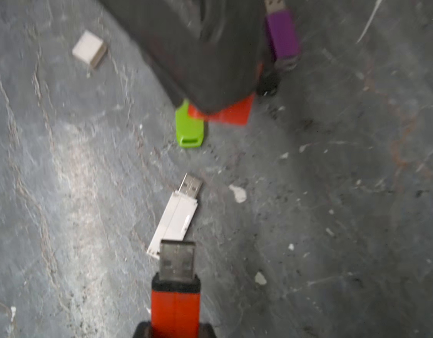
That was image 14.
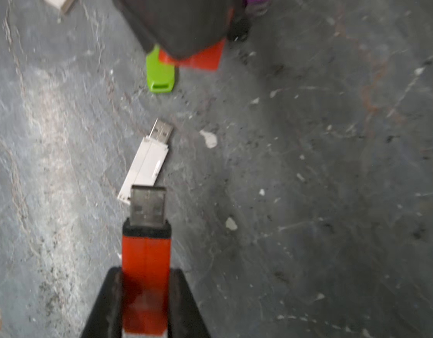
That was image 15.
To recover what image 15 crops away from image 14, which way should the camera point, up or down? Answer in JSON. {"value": "up"}
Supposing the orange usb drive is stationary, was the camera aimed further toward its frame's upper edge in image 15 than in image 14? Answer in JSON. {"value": "no"}
